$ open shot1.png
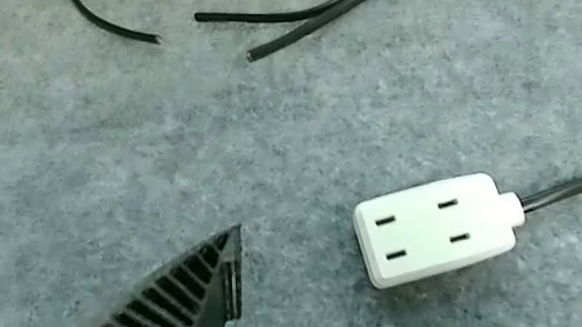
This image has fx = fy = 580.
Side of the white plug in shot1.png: right.
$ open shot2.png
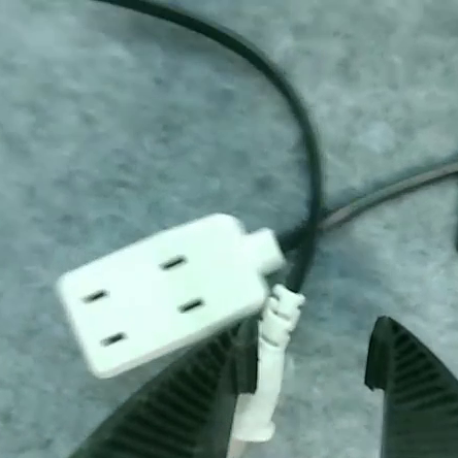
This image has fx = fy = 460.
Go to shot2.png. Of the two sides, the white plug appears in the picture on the left.
